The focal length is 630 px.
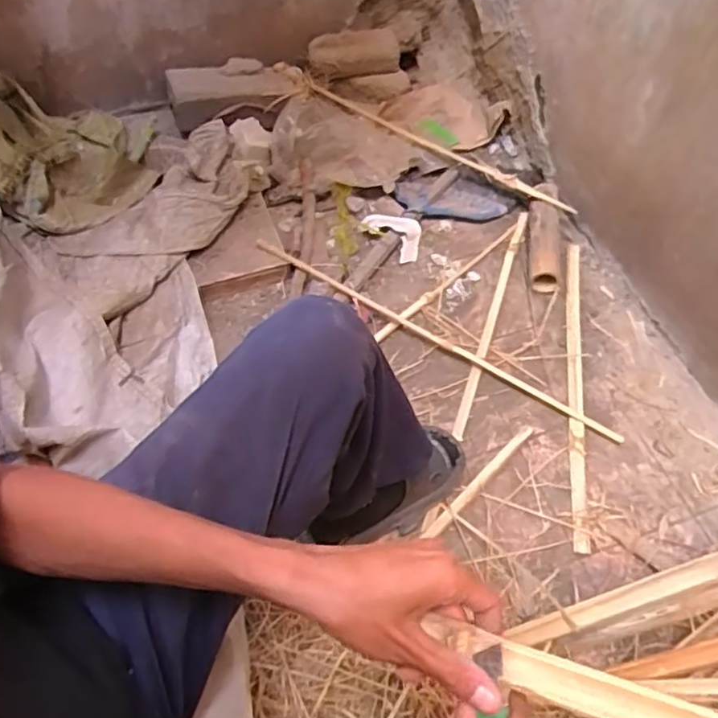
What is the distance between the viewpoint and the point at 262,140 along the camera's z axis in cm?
138.9

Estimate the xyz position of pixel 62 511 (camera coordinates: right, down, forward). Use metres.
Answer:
(-0.214, 0.110, 0.445)

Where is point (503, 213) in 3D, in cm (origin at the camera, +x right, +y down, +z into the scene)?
(30.1, -30.5, 134.1)

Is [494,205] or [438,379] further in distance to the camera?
[494,205]

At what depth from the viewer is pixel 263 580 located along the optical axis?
0.403 meters

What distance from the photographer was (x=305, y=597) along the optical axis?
39.8 centimetres

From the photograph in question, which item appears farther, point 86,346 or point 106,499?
point 86,346

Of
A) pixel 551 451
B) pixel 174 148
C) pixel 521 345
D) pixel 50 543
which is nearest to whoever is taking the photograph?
pixel 50 543

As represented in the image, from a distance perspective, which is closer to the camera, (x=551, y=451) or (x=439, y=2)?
(x=551, y=451)

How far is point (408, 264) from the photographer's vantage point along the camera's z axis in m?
1.270

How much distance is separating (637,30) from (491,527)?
813mm

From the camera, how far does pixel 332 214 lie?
1.354 metres

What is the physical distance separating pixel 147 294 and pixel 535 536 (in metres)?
0.783

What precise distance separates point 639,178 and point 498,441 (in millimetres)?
516

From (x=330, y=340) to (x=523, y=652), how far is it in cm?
26.8

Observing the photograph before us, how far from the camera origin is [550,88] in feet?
4.103

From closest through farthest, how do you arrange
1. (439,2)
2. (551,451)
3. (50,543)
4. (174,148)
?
(50,543), (551,451), (174,148), (439,2)

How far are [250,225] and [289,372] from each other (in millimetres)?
804

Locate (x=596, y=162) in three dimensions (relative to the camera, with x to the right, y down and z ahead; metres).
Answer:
(0.438, -0.366, 1.197)

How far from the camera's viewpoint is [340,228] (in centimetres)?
132.9

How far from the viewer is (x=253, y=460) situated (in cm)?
53.8

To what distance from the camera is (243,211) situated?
4.163 ft

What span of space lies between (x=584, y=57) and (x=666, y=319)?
0.490 metres
